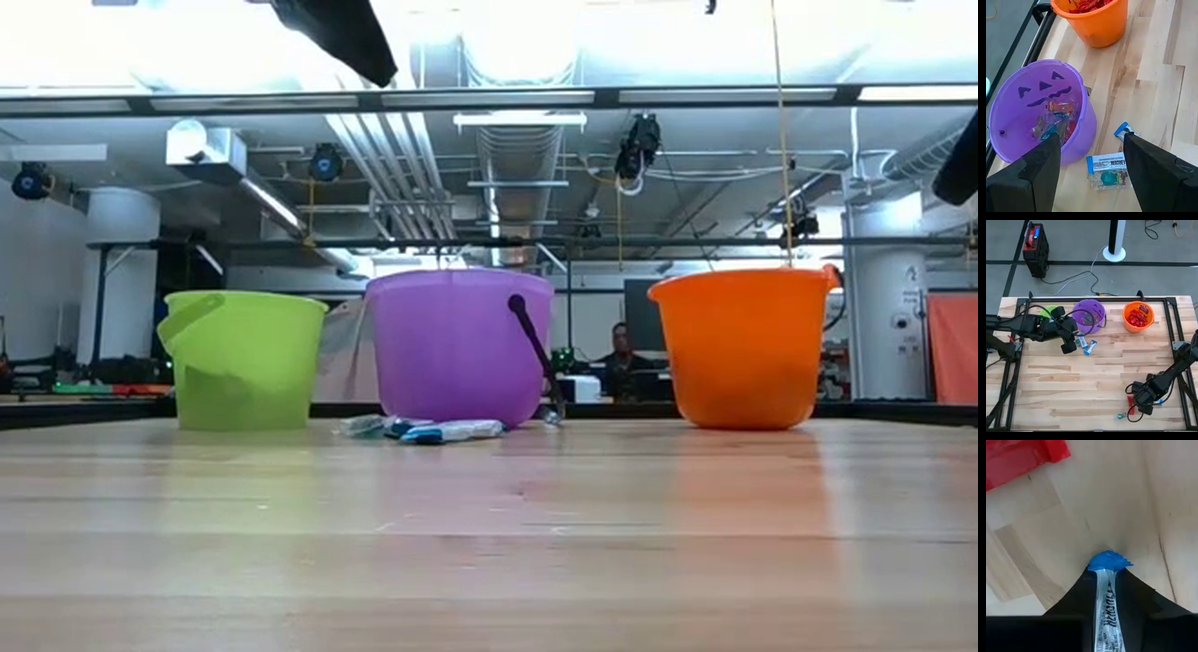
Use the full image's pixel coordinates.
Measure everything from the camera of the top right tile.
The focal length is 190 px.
### Is the purple bucket at pixel column 1039, row 112 less than 0.2 m away from the gripper tips or not? Return JSON.
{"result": false}

